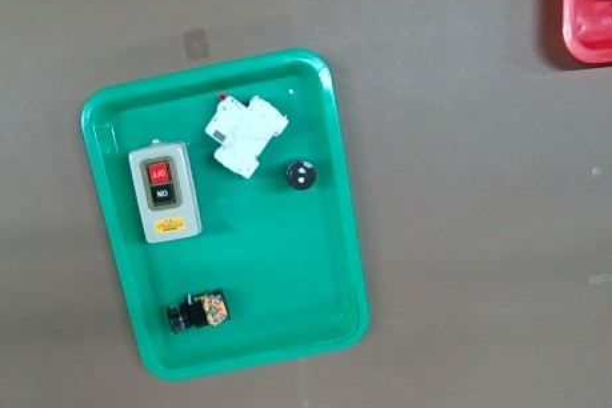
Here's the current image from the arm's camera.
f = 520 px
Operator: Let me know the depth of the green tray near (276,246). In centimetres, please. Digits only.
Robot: 59.0
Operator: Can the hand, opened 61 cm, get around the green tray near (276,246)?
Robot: yes
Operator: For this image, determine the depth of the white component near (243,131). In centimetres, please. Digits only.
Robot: 52.9
